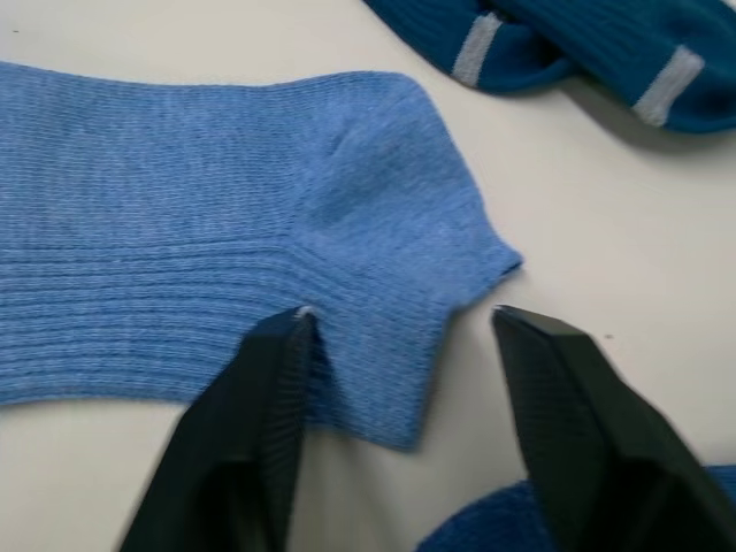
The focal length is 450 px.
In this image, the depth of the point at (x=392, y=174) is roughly 110 mm.
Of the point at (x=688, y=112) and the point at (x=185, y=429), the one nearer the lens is the point at (x=185, y=429).
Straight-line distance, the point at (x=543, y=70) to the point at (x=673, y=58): 34 mm.
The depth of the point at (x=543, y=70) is 136 mm.
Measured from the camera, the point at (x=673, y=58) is 121 mm away.
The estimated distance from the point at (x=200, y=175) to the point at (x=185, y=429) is 71 mm.
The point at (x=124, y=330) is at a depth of 94 mm.
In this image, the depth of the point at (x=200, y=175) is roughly 113 mm.
